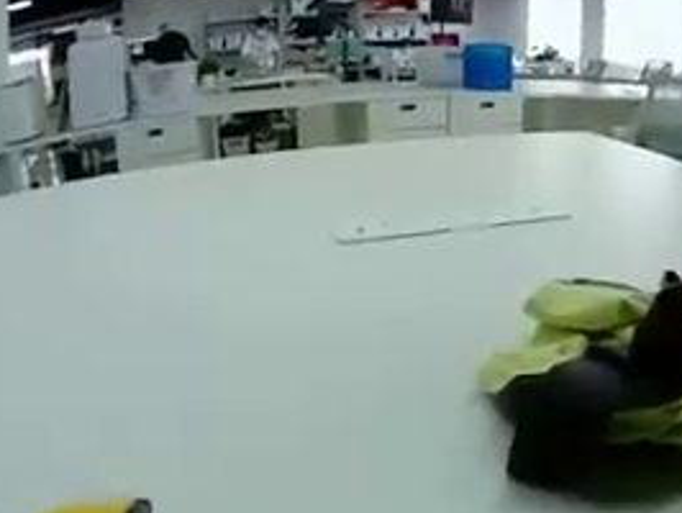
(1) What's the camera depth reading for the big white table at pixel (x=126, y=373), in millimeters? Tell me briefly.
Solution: 382 millimetres from the camera.
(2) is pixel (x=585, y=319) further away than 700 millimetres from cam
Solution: No
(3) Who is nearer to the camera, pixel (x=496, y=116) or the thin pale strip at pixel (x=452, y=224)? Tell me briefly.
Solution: The thin pale strip at pixel (x=452, y=224) sits closer.
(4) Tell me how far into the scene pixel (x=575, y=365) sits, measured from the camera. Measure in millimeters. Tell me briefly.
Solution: Around 237 millimetres.
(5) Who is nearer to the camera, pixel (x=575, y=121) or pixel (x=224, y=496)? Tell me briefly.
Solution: It looks like pixel (x=224, y=496) is nearer.
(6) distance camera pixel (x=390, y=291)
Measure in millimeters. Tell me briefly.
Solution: It's about 480 millimetres away.
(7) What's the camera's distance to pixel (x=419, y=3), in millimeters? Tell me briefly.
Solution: Pixel (x=419, y=3) sits about 6313 millimetres away.
